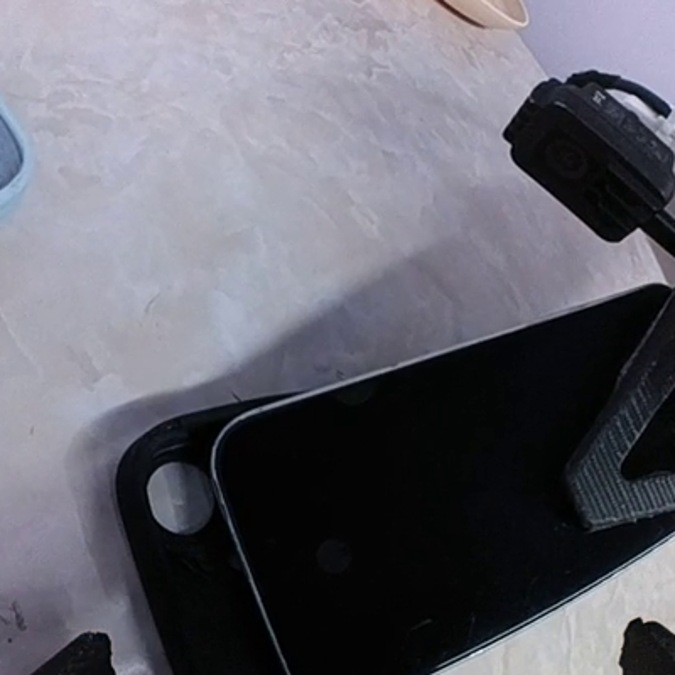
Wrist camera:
Input: To find the case near (179, 630) in a copy of this photo flipped top-to-bottom, should you look on the left or right? Return JSON.
Output: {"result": "left"}
Input: Which way, right or left, should the robot turn its wrist to bring the case near (179, 630) to the middle of the picture? Return JSON.
Output: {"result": "left"}
